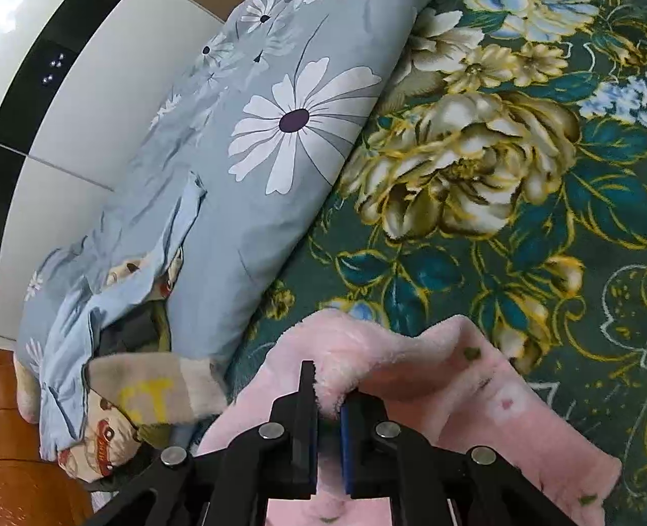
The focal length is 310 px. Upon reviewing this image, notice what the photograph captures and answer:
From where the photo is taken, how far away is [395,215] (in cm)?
26.9

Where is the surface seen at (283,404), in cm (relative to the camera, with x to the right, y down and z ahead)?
(-1.3, 4.5, 9.1)

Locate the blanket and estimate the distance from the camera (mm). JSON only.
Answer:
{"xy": [552, 245], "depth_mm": 178}

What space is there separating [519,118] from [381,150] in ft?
0.471

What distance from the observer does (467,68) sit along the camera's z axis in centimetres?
26.3

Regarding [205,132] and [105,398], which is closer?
[105,398]

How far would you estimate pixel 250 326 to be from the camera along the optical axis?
1.140 feet

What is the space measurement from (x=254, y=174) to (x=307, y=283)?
0.463ft

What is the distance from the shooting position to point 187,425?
34.7 centimetres

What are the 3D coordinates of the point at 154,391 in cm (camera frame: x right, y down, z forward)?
(-21.2, 15.6, 32.3)

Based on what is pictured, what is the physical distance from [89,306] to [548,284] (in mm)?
531

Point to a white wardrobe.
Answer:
(20, 68)

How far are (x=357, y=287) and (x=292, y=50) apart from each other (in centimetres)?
35.1

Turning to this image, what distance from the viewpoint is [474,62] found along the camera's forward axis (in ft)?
0.848

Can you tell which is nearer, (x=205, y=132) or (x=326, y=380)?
(x=326, y=380)

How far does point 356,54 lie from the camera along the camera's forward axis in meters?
0.297

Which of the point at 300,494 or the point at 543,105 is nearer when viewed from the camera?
the point at 300,494

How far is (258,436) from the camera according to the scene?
0.072m

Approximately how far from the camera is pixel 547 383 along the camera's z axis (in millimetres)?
155
